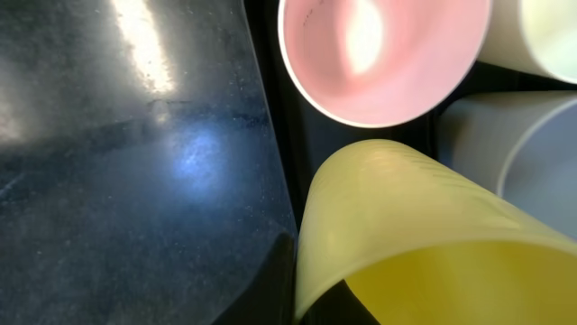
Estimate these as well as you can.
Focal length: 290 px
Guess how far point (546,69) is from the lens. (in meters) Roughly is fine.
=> Point (546,69) has a depth from the camera of 0.12 meters.
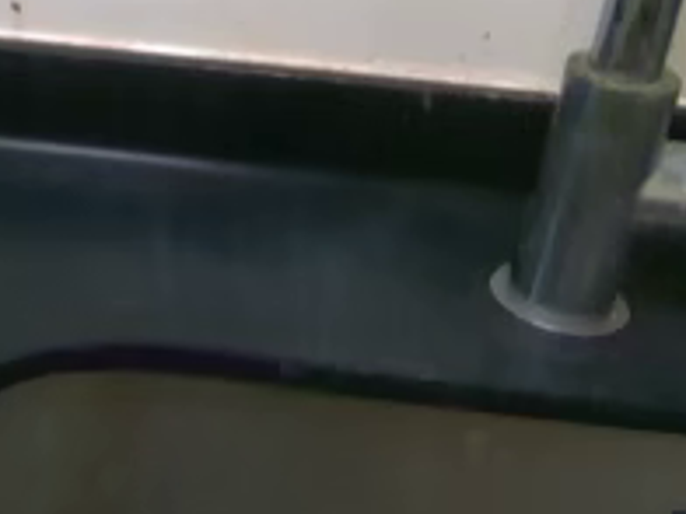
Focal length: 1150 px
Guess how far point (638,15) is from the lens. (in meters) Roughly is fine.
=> Point (638,15) has a depth from the camera of 0.39 meters.
